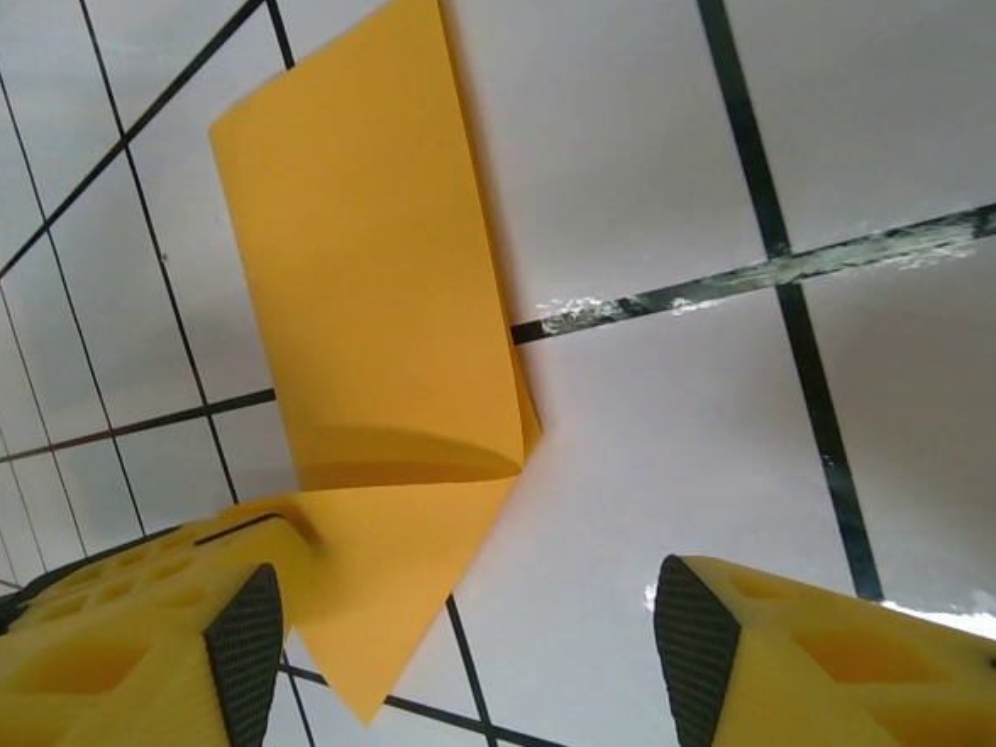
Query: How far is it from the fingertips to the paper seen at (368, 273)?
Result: 3.7 inches
